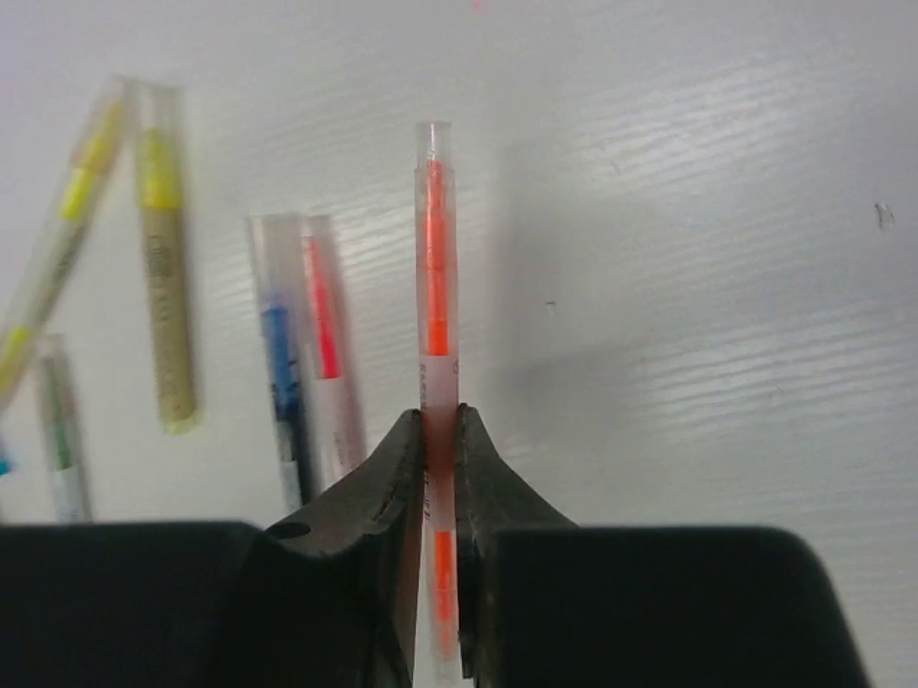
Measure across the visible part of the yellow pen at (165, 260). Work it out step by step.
Actual size ≈ 12.2 cm
Edge pixels: (152, 85), (178, 433)
Apparent size = √((178 - 152)² + (433 - 85)²) = 349 px
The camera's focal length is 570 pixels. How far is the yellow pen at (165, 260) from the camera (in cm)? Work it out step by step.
Distance = focal length × actual size / apparent size = 570 × 12.2 / 349 = 19.9 cm
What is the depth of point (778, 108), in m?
0.151
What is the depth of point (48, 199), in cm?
20.2
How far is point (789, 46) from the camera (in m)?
0.148
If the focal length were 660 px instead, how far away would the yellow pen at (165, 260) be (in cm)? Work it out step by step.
Distance = focal length × actual size / apparent size = 660 × 12.2 / 349 = 23.1 cm
